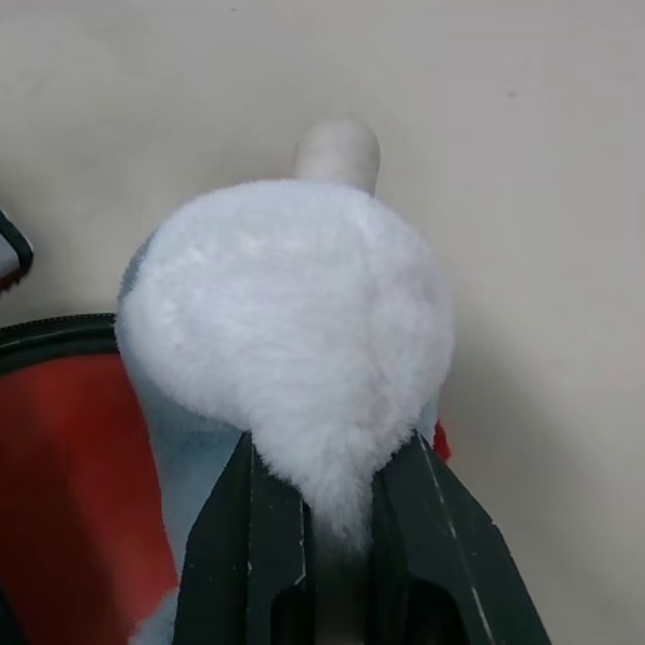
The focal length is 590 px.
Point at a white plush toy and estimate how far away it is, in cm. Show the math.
Pixel: (283, 307)
Endpoints: (249, 185), (361, 624)
Size in pixels = sqrt((361 - 249)^2 + (624 - 185)^2) = 453 px
Actual size ≈ 6.2 cm
Distance from the camera = focal length * actual size / size in pixels = 590 * 6.2 / 453 = 8.1 cm
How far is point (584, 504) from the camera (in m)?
0.14
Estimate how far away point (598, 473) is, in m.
0.15
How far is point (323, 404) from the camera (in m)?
0.07
